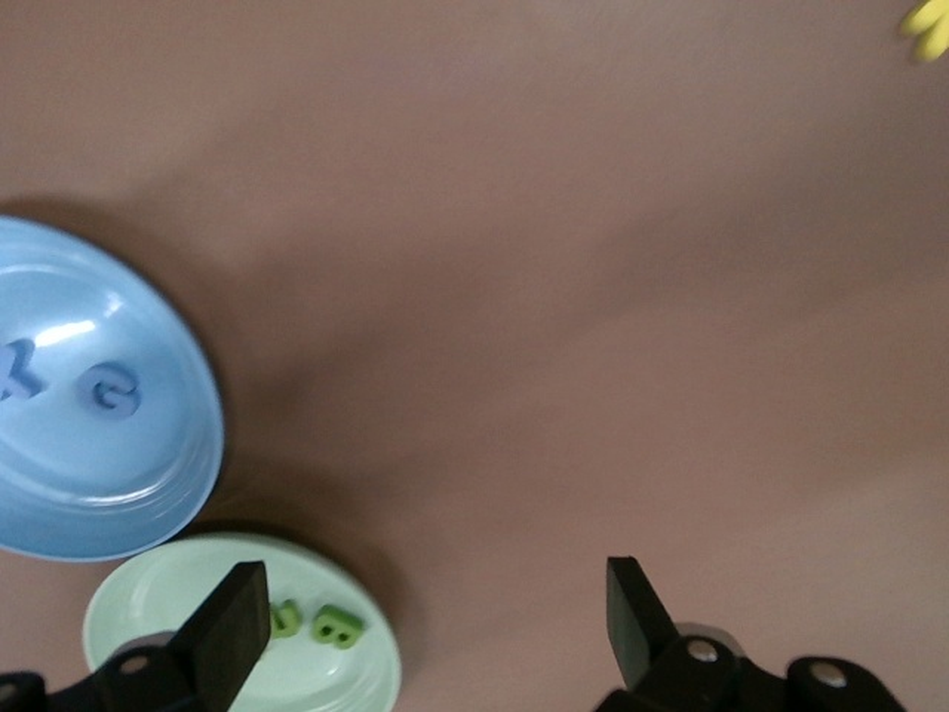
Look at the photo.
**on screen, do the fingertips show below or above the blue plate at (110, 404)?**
The fingertips appear below the blue plate at (110, 404) in the frame.

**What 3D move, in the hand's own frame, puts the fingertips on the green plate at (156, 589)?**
That's 19.3 centimetres to the left, 11.1 centimetres down and 19.0 centimetres forward.

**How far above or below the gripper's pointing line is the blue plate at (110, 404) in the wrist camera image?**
1.6 centimetres up.

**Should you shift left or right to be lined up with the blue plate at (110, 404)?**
Left, judging by the image.

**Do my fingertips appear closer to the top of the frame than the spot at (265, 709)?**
Yes.

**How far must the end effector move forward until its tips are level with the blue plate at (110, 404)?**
Roughly 15.7 centimetres ahead of the tips.

